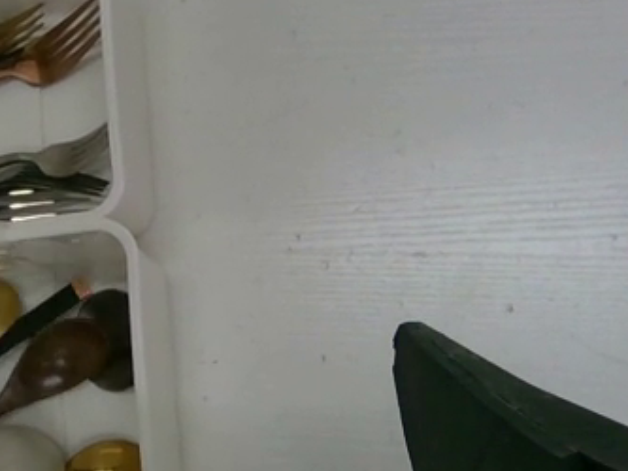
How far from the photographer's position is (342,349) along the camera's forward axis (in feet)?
1.159

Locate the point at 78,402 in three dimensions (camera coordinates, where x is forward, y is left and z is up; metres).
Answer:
(0.353, 0.116, -0.082)

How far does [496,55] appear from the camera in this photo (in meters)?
0.368

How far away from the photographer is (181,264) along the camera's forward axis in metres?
0.364

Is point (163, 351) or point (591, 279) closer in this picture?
point (163, 351)

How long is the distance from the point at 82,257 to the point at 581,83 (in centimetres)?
24.0

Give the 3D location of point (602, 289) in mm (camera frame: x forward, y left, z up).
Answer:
(350, -126, -24)

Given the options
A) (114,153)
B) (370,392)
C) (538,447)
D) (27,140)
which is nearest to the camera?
(538,447)

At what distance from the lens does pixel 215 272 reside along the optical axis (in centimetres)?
36.2

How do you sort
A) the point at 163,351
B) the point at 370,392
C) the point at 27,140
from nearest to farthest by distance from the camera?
the point at 163,351
the point at 370,392
the point at 27,140

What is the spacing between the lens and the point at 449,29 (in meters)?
0.371

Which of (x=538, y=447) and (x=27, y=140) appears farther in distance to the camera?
(x=27, y=140)

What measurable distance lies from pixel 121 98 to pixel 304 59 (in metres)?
0.112

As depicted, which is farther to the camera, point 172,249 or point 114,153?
point 172,249

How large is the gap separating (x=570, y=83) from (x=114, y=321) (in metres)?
0.239

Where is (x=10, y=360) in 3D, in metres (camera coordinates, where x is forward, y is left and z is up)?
(0.357, 0.153, -0.063)

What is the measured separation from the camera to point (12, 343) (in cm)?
34.9

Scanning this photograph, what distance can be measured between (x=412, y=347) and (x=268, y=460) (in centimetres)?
22.9

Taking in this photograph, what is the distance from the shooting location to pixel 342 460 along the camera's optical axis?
346mm

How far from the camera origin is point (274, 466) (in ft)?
1.140

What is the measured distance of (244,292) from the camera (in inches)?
14.16

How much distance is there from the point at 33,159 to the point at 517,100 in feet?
0.780

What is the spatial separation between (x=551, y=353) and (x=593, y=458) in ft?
0.904
